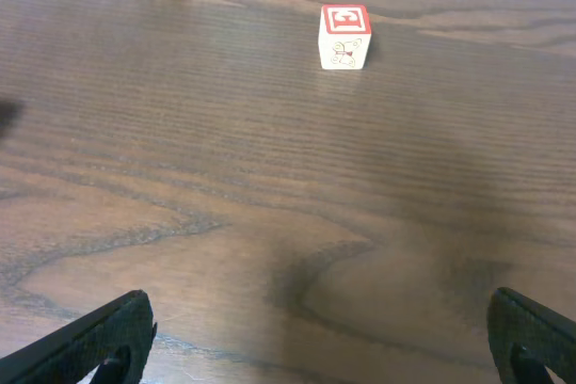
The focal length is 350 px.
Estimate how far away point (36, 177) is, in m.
0.194
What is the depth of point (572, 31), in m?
0.288
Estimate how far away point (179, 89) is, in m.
0.230
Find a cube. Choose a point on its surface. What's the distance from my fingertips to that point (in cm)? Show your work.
Where the fingertips would meet: at (313, 317), depth ≈ 9.5 cm
Cube: at (345, 35), depth ≈ 22.3 cm
Forward = object depth - fingertip depth = 22.3 - 9.5 = 12.8 cm
Right of the fingertips ≈ 2.0 cm
Down from the fingertips ≈ -13.5 cm
Straight-line distance = √(forward² + right² + down²) = √(12.8² + 2.0² + (-13.5)²) = 18.7 cm
